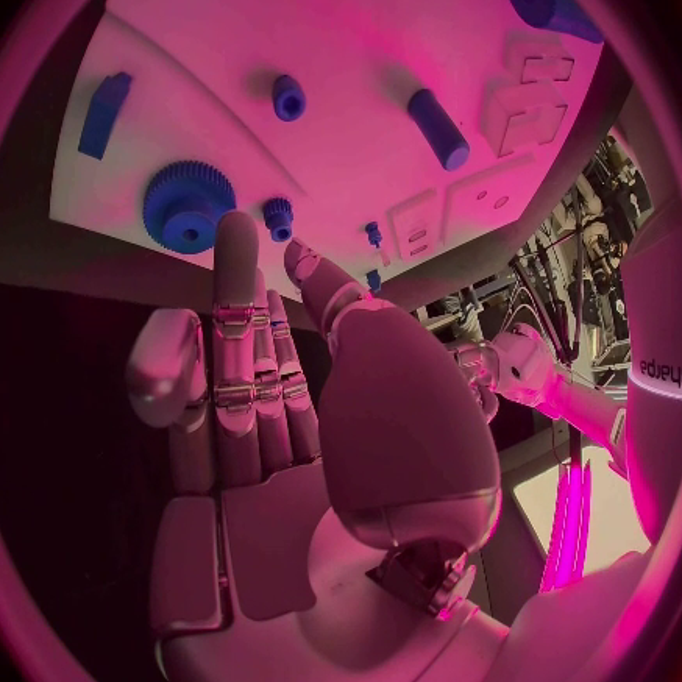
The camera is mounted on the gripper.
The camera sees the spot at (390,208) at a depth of 0.180m.
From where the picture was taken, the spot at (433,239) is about 0.247m away.
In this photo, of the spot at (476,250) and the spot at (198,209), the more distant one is the spot at (476,250).
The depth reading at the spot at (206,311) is 0.234m.
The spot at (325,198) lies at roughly 0.138m from the camera.
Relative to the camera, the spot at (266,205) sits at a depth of 0.131m.
